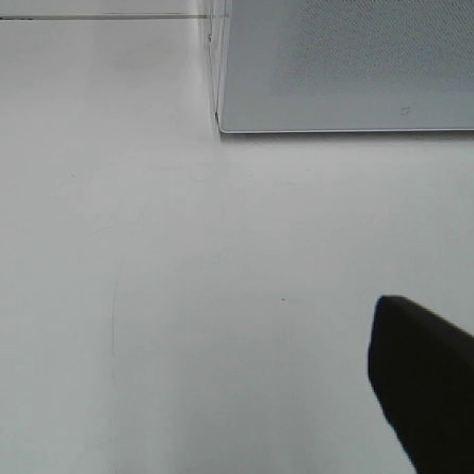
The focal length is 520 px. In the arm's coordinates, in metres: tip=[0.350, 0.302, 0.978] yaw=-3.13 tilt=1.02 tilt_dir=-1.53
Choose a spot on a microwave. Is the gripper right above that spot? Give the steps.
Microwave: at (298, 64)
Where the gripper would land: below the picture
Offset right in the picture ≈ 0.115 m
Offset up in the picture ≈ 0.356 m
Picture right, in the arm's axes = (cos(yaw), sin(yaw)) = (cos(-3.13), sin(-3.13)) = (-1.000, -0.012)
Picture up, in the arm's axes = (-sin(yaw), cos(yaw)) = (0.012, -1.000)
Move = offset right × picture right + offset up × picture up = 0.115 × (-1.000, -0.012) + 0.356 × (0.012, -1.000) = (-0.111, -0.357) m
Goal = tip + move = (0.350, 0.302) + (-0.111, -0.357) = (0.239, -0.055) m
Distance to move = √((-0.111)² + (-0.357)²) = 0.374 m
Lined up (within 0.02 m)? 0.374 ≥ 0.02, so no
